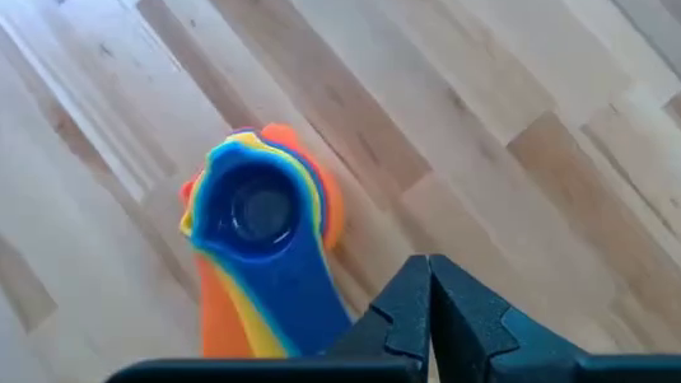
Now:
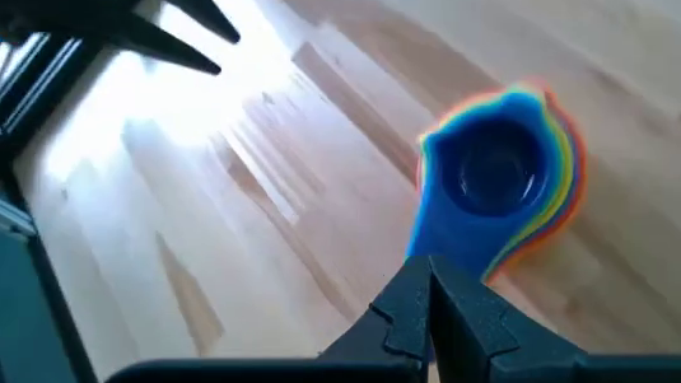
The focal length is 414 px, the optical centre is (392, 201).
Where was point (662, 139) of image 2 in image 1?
[491, 164]
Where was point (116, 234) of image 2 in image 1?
out of view
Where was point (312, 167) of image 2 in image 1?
[162, 142]
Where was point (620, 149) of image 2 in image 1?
[458, 168]
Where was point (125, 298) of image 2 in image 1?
out of view
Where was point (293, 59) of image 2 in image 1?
[138, 6]
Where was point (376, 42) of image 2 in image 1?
[239, 10]
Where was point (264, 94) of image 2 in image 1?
[100, 43]
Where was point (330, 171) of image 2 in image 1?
[182, 149]
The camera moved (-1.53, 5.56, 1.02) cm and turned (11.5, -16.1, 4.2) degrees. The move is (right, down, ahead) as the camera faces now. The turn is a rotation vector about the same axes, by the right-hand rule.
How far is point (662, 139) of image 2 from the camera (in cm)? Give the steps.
Match in image 1: (491, 164)
Lens distortion: small
Corrected for the turn = (491, 164) rotated by (-11.5, 16.1, -4.2) degrees = (627, 236)
Shift in y = 236 - 139 = 97 px
Pixels from centre = 236 - 201 = 35 px
Depth = (focal length * move down - pixels from centre * move ahead) / shift = (414 * 5.56 - 35 * 1.02) / 97 = (2301.84 - 35.7) / 97 = 2266.14 / 97 = 23.4 cm
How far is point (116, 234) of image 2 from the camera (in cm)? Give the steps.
Match in image 1: out of view, so can't triangulate
Depth by eye: about 38.5 cm
